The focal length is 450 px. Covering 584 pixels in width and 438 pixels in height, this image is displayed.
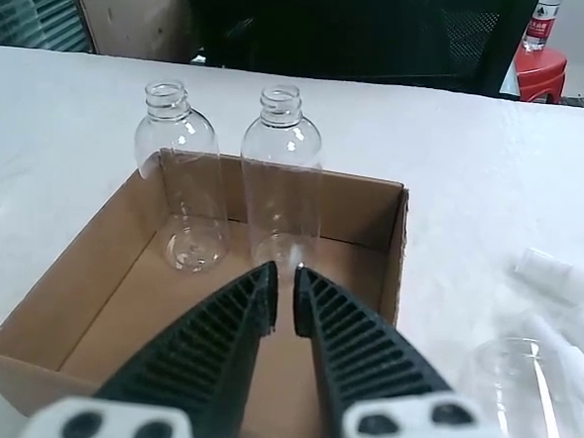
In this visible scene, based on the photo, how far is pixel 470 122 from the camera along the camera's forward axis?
17.78 inches

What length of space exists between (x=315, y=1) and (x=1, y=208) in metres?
0.466

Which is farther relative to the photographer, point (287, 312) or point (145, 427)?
point (287, 312)

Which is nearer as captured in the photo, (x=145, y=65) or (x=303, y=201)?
(x=303, y=201)

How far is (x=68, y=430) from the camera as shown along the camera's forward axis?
74mm

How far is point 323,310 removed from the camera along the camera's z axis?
113 millimetres

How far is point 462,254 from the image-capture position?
0.312m

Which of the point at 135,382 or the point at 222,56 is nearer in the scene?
the point at 135,382

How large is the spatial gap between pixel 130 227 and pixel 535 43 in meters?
1.504

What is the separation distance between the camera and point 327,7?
0.609m

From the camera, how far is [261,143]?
224mm

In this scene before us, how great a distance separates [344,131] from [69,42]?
1.179 metres

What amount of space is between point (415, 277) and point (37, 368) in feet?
0.709

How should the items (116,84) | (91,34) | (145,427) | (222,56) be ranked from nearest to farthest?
(145,427) < (116,84) < (222,56) < (91,34)

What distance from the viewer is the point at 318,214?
26.5 centimetres

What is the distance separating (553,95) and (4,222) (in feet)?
4.919

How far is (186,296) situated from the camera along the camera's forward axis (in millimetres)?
275

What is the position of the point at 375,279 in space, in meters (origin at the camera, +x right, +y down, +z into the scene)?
(0.053, 0.039, 0.283)

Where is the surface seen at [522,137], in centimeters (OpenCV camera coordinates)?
(22.4, -8.0, 43.1)

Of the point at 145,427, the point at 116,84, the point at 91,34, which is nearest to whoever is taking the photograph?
the point at 145,427

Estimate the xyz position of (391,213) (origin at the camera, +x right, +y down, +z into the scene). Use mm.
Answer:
(60, -3, 271)

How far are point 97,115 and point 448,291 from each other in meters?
0.376

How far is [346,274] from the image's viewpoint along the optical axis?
286mm
